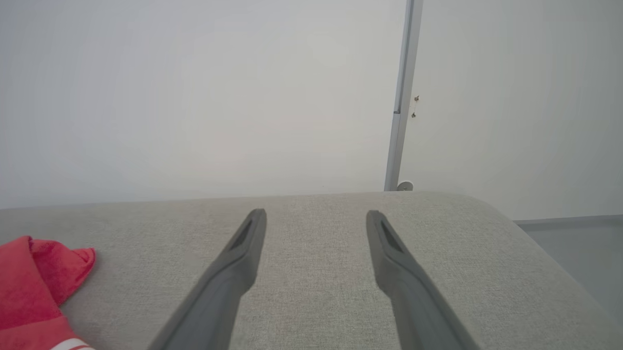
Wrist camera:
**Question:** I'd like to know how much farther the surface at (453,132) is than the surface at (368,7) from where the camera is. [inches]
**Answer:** 7.8 inches behind.

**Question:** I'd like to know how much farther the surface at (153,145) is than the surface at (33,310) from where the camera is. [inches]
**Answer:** 12.7 inches behind.

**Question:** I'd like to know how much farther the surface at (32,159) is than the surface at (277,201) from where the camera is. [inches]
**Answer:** 4.0 inches behind.

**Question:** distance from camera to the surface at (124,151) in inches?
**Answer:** 21.1 inches, roughly.

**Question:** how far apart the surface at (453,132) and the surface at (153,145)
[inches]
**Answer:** roughly 28.1 inches

